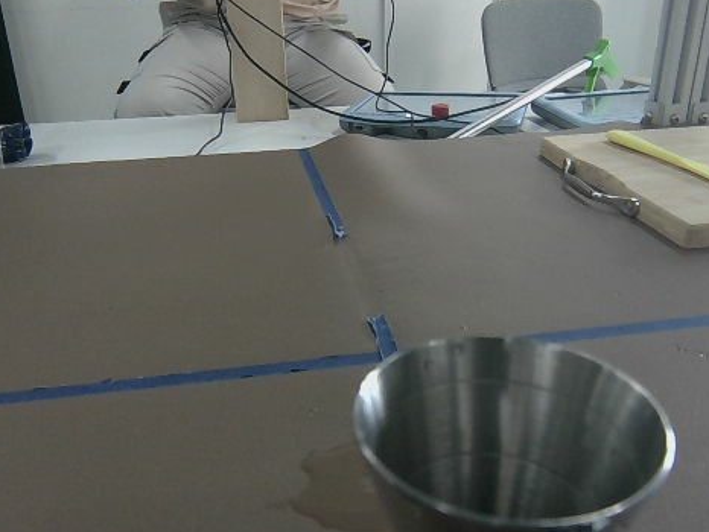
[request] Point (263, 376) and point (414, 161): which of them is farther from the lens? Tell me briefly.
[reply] Looks like point (414, 161).
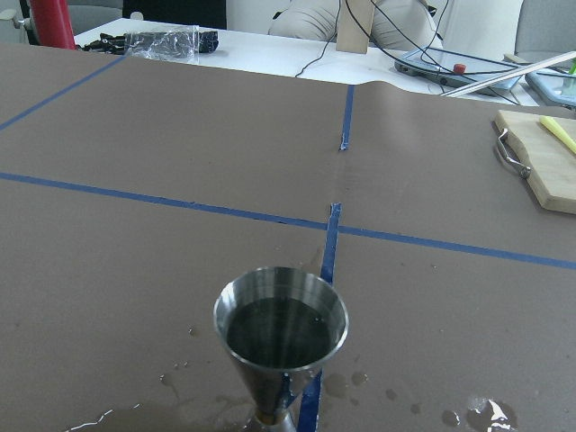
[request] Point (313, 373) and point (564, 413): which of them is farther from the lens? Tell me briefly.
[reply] Looks like point (564, 413).
